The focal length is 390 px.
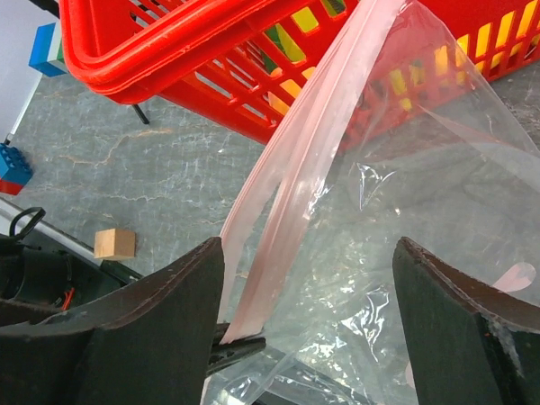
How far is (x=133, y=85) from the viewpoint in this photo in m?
0.180

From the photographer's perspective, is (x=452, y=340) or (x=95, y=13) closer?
(x=452, y=340)

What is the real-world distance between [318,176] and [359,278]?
205mm

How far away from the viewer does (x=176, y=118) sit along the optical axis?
1.581 feet

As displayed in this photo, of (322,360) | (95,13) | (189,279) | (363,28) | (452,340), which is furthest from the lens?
(322,360)

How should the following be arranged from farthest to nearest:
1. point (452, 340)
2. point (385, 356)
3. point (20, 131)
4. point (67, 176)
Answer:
point (20, 131), point (67, 176), point (385, 356), point (452, 340)

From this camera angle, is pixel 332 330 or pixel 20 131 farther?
pixel 20 131

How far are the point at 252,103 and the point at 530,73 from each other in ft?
0.826

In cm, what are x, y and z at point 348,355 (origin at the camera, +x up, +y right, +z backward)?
(-12.9, 6.7, -32.2)

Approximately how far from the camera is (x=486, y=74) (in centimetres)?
30.1

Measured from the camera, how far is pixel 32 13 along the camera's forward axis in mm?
663

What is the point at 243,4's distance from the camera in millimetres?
152

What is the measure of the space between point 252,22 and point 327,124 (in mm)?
56

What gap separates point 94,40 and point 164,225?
28.1cm

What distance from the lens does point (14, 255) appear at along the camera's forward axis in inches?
16.54

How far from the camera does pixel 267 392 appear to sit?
354 mm

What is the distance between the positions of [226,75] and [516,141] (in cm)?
24.9

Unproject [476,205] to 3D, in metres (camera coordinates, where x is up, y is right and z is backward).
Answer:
(-0.003, 0.172, -0.307)

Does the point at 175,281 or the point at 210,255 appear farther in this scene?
the point at 210,255

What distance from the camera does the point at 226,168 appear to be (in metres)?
0.432

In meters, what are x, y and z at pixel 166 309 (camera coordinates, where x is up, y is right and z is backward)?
(-0.024, -0.023, -0.092)

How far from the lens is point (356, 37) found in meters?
0.144

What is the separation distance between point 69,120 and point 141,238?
9.04 inches
